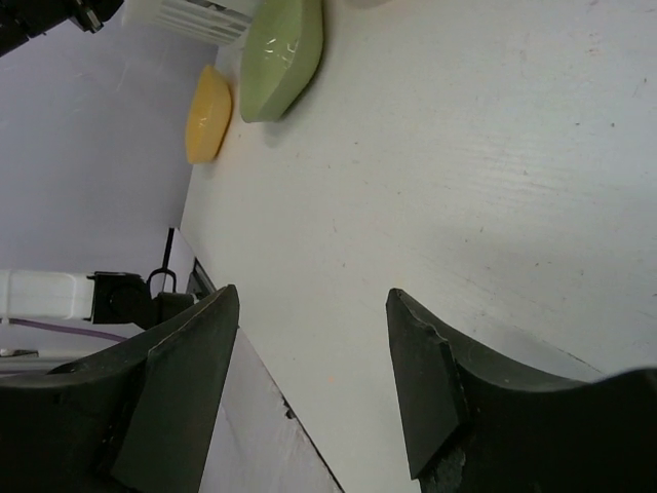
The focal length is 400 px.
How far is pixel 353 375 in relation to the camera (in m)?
0.274

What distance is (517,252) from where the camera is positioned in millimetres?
183

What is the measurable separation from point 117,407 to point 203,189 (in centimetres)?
66.2

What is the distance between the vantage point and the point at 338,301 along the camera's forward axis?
30.2cm

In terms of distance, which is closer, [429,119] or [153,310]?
[429,119]

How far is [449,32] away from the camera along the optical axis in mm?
239

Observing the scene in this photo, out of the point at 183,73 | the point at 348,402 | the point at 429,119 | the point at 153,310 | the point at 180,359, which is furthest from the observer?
the point at 183,73

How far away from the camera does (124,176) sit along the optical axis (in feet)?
2.526

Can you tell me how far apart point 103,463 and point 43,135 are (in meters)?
0.811

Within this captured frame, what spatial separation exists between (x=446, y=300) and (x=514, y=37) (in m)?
0.138

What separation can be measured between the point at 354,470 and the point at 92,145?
0.733 metres

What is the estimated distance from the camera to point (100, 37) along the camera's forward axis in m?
0.685

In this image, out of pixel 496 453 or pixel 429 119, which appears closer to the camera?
pixel 496 453

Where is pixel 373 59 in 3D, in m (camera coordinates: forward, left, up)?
(0.304, -0.034, 0.147)

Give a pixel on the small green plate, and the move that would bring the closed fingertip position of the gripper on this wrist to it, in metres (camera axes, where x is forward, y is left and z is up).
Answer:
(279, 46), offset (0.301, 0.049, 0.249)

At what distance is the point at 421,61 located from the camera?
0.257 m

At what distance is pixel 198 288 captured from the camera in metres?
0.631

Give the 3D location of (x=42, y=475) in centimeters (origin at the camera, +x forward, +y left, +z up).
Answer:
(5.5, 3.9, -3.1)

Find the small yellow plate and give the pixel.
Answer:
(205, 115)
